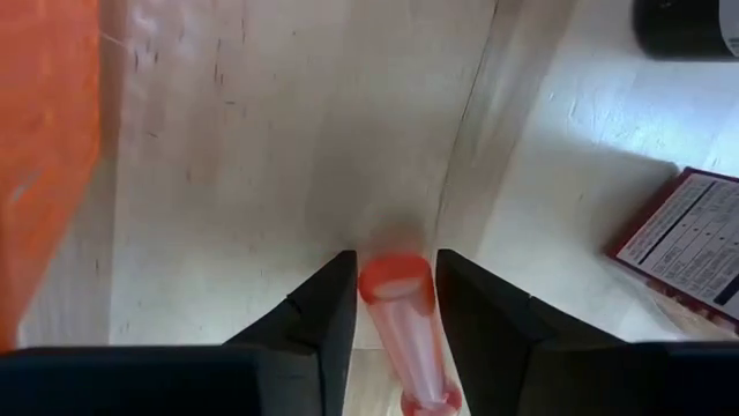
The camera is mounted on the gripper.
**Question:** Report fingertip-to-dark bottle at [687, 27] range.
A: 5.2 centimeters
B: 9.3 centimeters
**Answer:** B: 9.3 centimeters

**Question:** distance left right from fingers to the red cap at [375, 275]?
**Answer:** left by 0.8 centimeters

